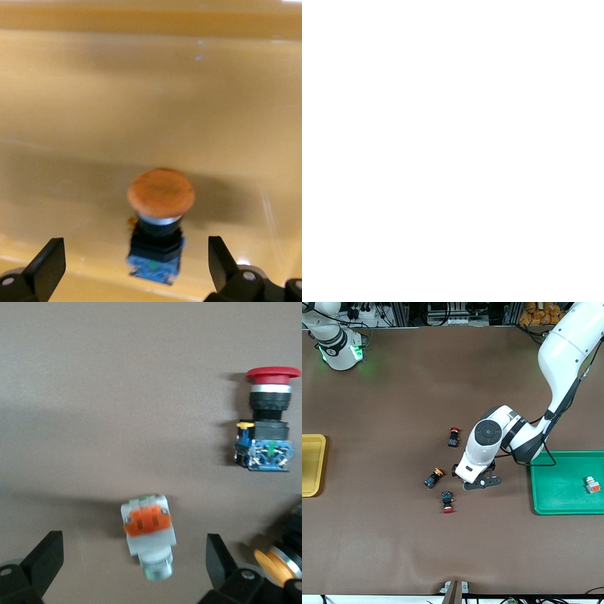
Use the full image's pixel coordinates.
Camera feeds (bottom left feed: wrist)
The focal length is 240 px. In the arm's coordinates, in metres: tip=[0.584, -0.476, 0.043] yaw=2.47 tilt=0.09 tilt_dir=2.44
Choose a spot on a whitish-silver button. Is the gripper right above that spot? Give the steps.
Whitish-silver button: pixel (149, 534)
Spot straight below the gripper: (134, 535)
Gap right in the picture ≈ 0.011 m
Gap up in the picture ≈ 0.000 m
Picture right, in the arm's axes = (cos(yaw), sin(yaw)) = (cos(2.47), sin(2.47)) = (-0.783, 0.622)
Picture up, in the arm's axes = (-sin(yaw), cos(yaw)) = (-0.622, -0.783)
Move = gap right × picture right + gap up × picture up = 0.011 × (-0.783, 0.622) + 0.000 × (-0.622, -0.783) = (-0.009, 0.007) m
New position = tip + move = (0.584, -0.476) + (-0.009, 0.007) = (0.575, -0.469) m
Distance to move = √((-0.009)² + 0.007²) = 0.011 m
Lined up (within 0.02 m)? 0.011 < 0.02, so yes
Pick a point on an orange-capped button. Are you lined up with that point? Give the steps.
Orange-capped button: pixel (300, 550)
Spot straight below the gripper: (134, 535)
Gap right in the picture ≈ 0.133 m
Gap up in the picture ≈ -0.021 m
Picture right, in the arm's axes = (cos(yaw), sin(yaw)) = (cos(2.47), sin(2.47)) = (-0.783, 0.622)
Picture up, in the arm's axes = (-sin(yaw), cos(yaw)) = (-0.622, -0.783)
Move = gap right × picture right + gap up × picture up = 0.133 × (-0.783, 0.622) + (-0.021) × (-0.622, -0.783) = (-0.091, 0.099) m
New position = tip + move = (0.584, -0.476) + (-0.091, 0.099) = (0.493, -0.377) m
Distance to move = √((-0.091)² + 0.099²) = 0.134 m
Lined up (within 0.02 m)? 0.134 ≥ 0.02, so no
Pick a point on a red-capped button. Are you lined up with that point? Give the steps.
Red-capped button: pixel (266, 421)
Spot straight below the gripper: (134, 535)
Gap right in the picture ≈ 0.102 m
Gap up in the picture ≈ 0.084 m
Picture right, in the arm's axes = (cos(yaw), sin(yaw)) = (cos(2.47), sin(2.47)) = (-0.783, 0.622)
Picture up, in the arm's axes = (-sin(yaw), cos(yaw)) = (-0.622, -0.783)
Move = gap right × picture right + gap up × picture up = 0.102 × (-0.783, 0.622) + 0.084 × (-0.622, -0.783) = (-0.132, -0.002) m
New position = tip + move = (0.584, -0.476) + (-0.132, -0.002) = (0.452, -0.478) m
Distance to move = √((-0.132)² + (-0.002)²) = 0.132 m
Lined up (within 0.02 m)? 0.132 ≥ 0.02, so no
